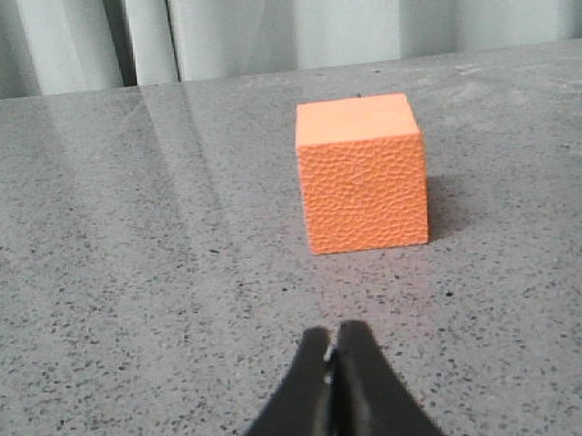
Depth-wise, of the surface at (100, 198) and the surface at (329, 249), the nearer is the surface at (329, 249).
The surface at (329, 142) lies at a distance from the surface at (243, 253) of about 79 mm.
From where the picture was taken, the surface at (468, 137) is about 425 mm away.
